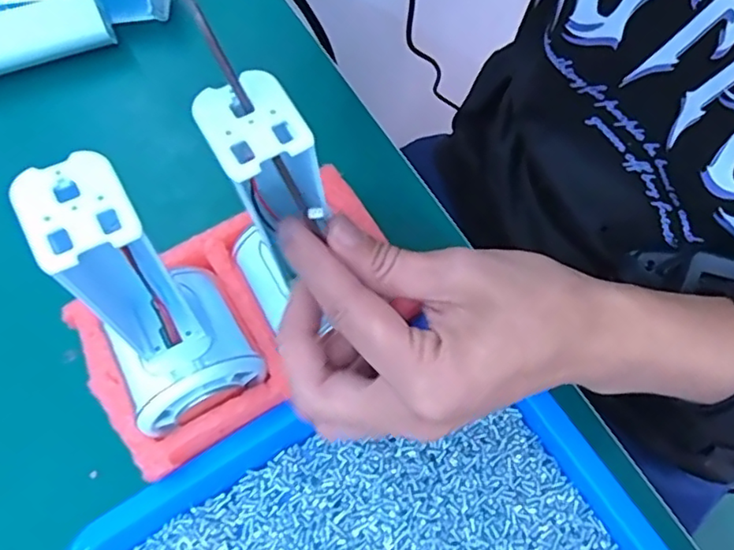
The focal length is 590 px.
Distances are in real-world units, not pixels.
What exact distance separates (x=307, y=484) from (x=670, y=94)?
0.810 feet

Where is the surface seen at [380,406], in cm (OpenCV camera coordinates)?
(0.5, 4.4, 19.9)

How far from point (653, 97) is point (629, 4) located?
0.046m

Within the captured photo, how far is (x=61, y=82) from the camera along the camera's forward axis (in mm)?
410

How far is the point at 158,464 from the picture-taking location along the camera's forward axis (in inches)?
10.05

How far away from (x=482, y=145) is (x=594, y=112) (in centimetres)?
12.5

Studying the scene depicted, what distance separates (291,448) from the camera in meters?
0.285

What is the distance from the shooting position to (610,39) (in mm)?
265

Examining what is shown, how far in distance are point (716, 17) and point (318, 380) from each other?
20.8cm

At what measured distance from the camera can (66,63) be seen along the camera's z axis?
41.1cm

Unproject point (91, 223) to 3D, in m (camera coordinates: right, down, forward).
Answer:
(-0.072, -0.014, 0.163)

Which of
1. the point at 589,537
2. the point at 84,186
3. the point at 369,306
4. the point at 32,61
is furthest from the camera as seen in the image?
the point at 32,61

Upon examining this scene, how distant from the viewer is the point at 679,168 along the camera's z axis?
0.904 ft

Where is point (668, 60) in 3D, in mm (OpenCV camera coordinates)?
(134, -95, 253)

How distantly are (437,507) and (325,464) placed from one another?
2.21 inches

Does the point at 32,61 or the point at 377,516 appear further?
the point at 32,61

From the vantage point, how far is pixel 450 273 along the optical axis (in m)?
0.201

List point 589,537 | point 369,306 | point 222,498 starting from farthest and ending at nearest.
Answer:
point 222,498 > point 589,537 > point 369,306

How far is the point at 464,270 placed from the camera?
0.202 m

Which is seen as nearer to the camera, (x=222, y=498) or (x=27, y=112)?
(x=222, y=498)

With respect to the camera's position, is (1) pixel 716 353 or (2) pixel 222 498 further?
(2) pixel 222 498

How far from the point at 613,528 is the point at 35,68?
0.436m

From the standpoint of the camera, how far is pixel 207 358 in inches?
9.66
